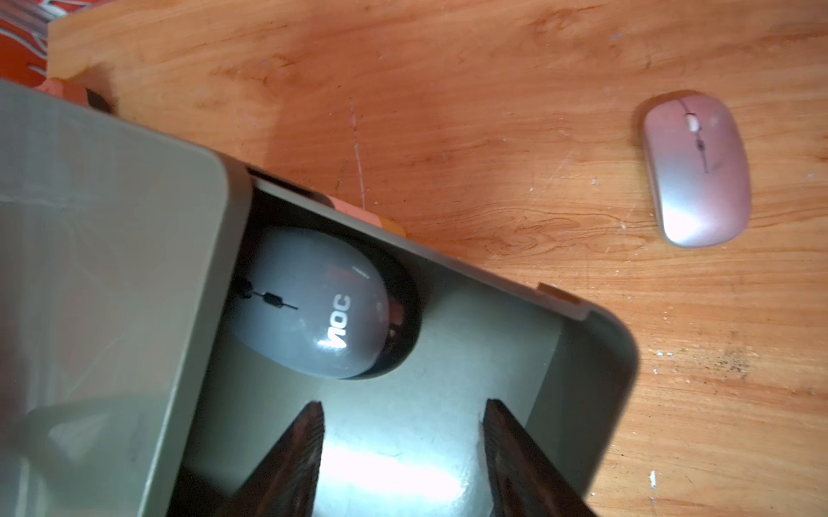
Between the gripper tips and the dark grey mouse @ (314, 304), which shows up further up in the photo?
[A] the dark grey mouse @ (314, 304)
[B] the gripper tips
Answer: A
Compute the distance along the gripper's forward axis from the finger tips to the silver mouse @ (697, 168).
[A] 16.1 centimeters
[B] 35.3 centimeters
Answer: A
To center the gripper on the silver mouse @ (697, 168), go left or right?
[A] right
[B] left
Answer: A
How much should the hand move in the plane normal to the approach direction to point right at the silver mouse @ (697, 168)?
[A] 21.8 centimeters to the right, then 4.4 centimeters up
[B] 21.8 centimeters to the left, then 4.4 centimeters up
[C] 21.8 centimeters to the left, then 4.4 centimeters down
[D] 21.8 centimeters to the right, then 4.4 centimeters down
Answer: A
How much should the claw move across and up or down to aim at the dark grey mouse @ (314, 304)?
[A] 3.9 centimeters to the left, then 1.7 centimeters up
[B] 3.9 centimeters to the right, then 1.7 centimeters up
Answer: A
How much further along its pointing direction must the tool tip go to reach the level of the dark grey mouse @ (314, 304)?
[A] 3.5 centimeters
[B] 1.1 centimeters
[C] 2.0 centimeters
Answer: A
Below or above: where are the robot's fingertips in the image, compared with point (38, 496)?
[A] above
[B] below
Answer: A
